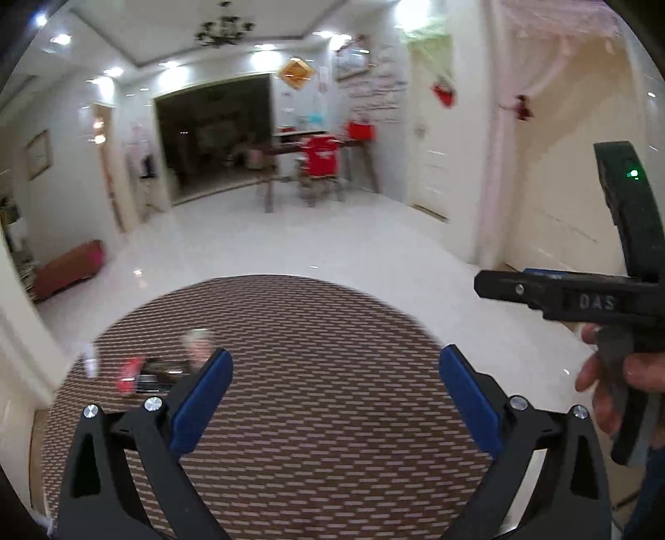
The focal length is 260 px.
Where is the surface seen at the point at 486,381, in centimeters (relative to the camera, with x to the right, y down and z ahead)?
(5.6, 3.8, 7.6)

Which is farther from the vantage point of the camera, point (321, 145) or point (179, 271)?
point (321, 145)

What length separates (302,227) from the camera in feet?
8.17

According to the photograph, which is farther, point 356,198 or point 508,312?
point 356,198

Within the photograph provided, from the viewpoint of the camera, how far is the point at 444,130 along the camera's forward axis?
208.8cm

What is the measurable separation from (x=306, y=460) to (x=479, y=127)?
1.83 meters

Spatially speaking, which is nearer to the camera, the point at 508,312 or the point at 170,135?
the point at 508,312

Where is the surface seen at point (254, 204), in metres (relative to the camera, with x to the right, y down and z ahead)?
(-1.101, -1.013, 3.311)

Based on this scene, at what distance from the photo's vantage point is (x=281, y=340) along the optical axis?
31.7 cm

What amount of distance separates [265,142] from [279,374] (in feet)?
17.40

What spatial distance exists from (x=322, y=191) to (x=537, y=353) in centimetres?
327.1

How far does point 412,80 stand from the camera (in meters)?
2.04

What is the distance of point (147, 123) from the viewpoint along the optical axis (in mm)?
2845

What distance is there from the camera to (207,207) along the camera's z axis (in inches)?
139.83

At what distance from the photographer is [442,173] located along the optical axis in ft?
7.71

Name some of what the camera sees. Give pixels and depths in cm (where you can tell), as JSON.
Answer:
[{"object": "low red bench", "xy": [65, 270]}, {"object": "red cover", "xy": [319, 157], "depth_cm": 267.7}, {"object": "brown dotted cloth", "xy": [315, 374], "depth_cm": 27.4}]

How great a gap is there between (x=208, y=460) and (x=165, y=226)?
382.9 cm

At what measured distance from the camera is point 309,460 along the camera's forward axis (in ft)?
0.62
